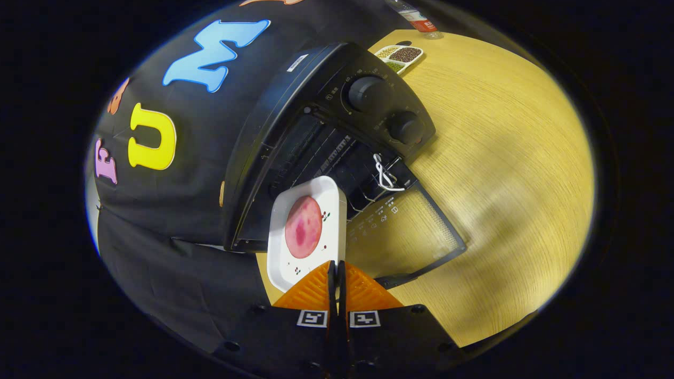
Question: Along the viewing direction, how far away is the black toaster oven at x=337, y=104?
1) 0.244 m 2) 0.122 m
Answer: 2

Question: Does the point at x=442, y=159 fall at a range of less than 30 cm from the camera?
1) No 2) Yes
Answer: 2

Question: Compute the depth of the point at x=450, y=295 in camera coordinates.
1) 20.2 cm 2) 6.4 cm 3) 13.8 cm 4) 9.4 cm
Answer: 3

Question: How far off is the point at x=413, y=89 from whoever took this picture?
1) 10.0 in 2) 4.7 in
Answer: 1

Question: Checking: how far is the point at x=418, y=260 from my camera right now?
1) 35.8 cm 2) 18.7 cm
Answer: 2

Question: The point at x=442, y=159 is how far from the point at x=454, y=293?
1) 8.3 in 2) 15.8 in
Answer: 1

